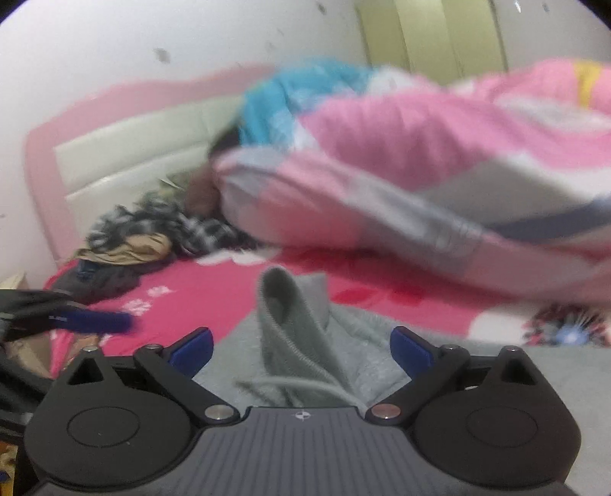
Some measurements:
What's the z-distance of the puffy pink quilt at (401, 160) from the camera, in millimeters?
313 mm
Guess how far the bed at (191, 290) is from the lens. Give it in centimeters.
47.7 cm
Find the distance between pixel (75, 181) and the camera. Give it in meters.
0.760 m
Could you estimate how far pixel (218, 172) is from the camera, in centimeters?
61.6 cm
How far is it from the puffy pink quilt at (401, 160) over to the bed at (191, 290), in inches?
15.6 in
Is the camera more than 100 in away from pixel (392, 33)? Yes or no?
no
